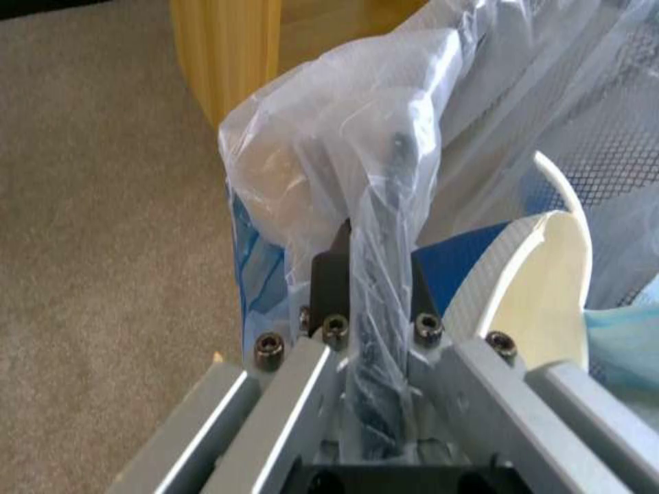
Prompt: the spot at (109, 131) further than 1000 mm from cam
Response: nope

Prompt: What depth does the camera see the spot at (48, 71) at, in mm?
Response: roughly 683 mm

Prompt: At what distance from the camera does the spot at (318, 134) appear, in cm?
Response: roughly 13.6 cm

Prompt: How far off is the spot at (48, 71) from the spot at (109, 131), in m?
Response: roughly 0.188 m

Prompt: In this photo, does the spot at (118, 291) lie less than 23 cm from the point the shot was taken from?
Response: nope

